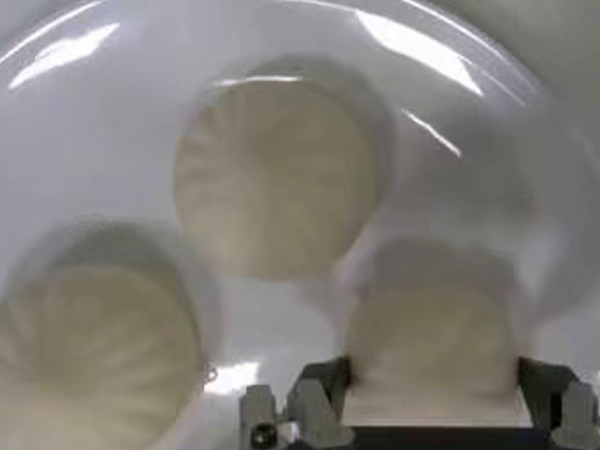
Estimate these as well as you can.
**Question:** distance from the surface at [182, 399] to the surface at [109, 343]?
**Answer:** 36 millimetres

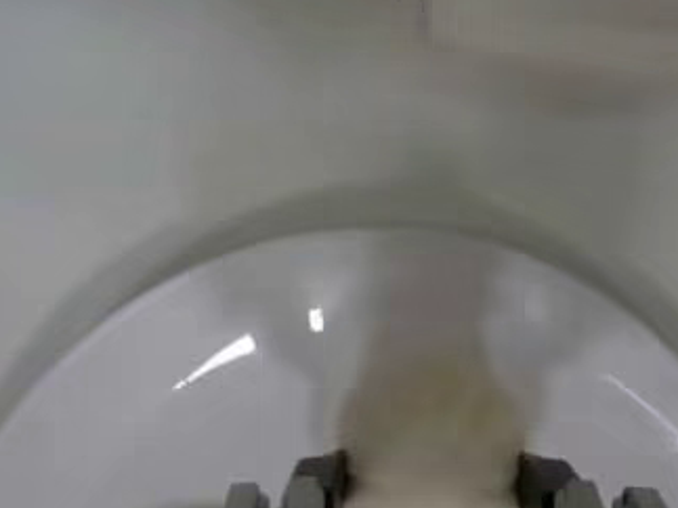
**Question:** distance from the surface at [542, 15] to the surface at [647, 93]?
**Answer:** 59 millimetres

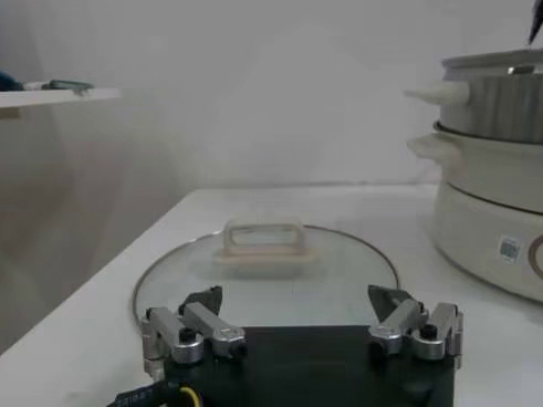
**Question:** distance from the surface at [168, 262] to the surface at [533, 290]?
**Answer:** 384 millimetres

